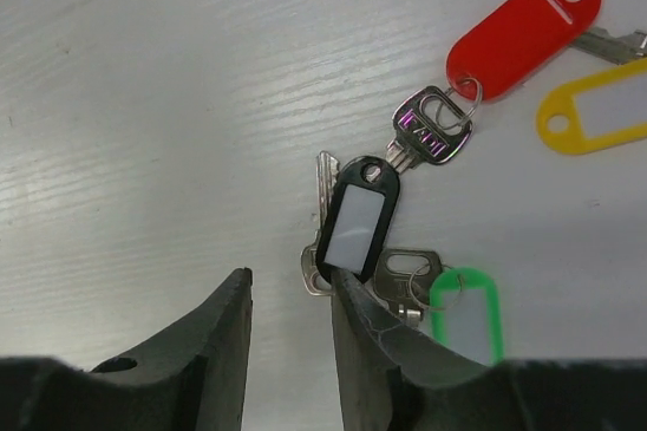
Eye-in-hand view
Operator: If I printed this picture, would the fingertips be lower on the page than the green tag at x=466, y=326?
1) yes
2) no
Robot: 2
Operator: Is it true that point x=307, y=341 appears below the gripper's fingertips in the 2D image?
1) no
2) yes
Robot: 2
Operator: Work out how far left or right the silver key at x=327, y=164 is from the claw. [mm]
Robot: 13 mm to the right
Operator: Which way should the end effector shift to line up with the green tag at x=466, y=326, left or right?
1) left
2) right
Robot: 2
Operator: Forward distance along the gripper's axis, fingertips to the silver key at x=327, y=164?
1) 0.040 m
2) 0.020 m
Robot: 1
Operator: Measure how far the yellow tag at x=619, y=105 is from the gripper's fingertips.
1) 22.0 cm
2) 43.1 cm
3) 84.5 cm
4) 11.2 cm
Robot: 4
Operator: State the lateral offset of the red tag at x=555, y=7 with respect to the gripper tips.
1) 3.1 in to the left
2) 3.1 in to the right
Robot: 2
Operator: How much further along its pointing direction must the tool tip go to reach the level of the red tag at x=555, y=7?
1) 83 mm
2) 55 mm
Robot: 2
